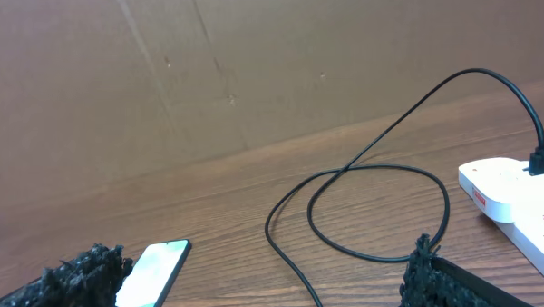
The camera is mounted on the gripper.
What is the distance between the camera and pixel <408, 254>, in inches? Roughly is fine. ~12 in
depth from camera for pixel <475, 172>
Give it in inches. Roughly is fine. ~13 in
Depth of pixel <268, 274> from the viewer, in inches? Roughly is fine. ~13 in
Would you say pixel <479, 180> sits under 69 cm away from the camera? yes
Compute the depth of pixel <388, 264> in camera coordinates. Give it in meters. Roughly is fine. ~0.29 m
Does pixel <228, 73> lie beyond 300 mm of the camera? yes
